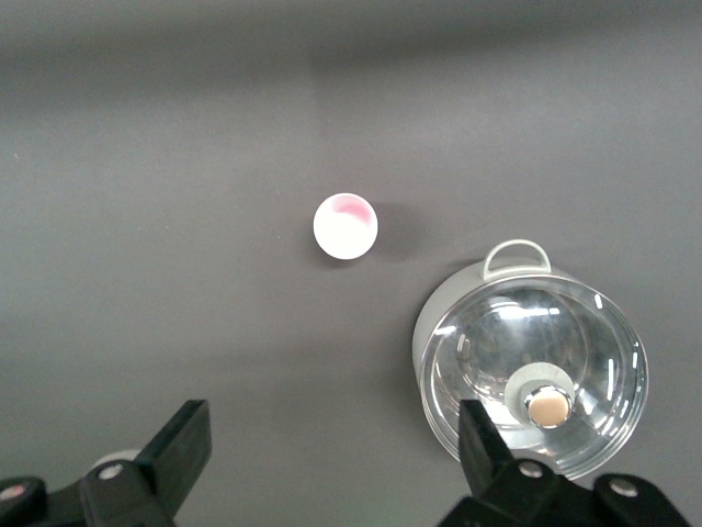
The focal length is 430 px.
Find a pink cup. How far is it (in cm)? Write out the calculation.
Location: (346, 226)
Endpoints: (345, 193), (345, 259)
Size in pixels = 259 - 193 = 66 px
True size ≈ 8.0 cm
Depth = focal length * true size / size in pixels = 430 * 8.0 / 66 = 52.1 cm
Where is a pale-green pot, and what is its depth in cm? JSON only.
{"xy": [527, 372], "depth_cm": 42.7}
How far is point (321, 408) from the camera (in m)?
0.625
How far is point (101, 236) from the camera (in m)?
0.619
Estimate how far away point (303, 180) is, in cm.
58.3
